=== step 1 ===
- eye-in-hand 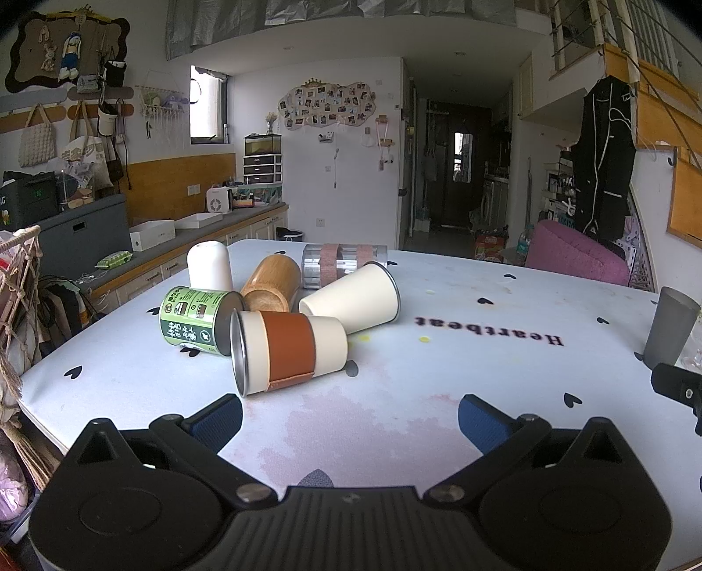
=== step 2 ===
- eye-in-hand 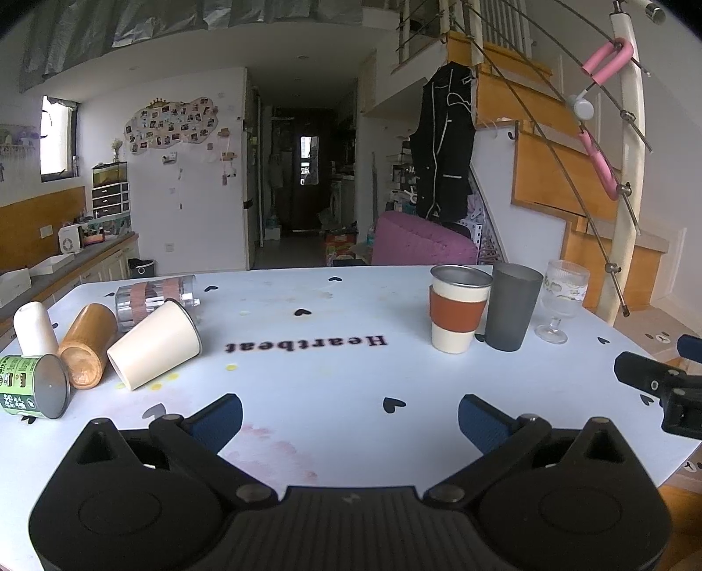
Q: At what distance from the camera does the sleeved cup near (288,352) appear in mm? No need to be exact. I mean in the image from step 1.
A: 282 millimeters.
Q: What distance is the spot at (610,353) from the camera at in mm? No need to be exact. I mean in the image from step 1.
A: 368 millimeters.
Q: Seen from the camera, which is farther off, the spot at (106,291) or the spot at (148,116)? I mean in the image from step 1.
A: The spot at (148,116).
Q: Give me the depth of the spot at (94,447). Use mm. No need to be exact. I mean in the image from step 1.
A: 68 millimeters.
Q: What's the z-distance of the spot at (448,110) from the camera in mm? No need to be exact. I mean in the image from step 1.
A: 3861 millimeters.
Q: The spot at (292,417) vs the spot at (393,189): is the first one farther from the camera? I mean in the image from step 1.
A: No.
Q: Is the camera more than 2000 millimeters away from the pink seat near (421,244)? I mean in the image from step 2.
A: No.
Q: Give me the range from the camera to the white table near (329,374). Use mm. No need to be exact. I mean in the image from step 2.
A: 383 millimeters.
